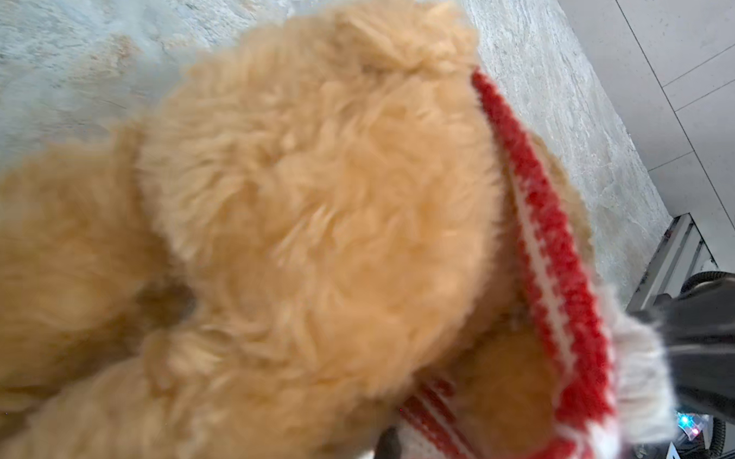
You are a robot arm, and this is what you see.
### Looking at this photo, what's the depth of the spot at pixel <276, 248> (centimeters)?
about 6.7 centimetres

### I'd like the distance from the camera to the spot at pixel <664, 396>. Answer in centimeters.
about 6.1 centimetres

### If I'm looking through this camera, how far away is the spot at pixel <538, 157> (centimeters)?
about 7.8 centimetres

